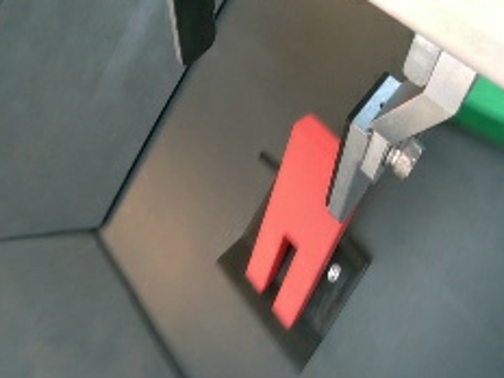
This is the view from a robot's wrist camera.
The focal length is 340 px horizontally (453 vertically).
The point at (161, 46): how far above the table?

0.032 metres

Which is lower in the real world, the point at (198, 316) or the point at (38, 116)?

the point at (198, 316)

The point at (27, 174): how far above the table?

0.076 metres

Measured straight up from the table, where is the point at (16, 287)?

0.077 metres

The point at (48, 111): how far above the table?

0.083 metres

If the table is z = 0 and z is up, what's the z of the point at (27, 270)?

0.065 metres

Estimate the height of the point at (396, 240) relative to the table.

0.000 metres

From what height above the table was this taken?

0.367 metres

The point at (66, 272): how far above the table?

0.040 metres

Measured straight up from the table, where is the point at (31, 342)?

0.084 metres

